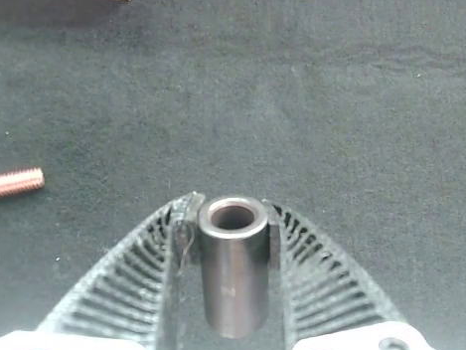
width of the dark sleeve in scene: 0.018 m.
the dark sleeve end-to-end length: 0.040 m.
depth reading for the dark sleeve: 0.118 m.
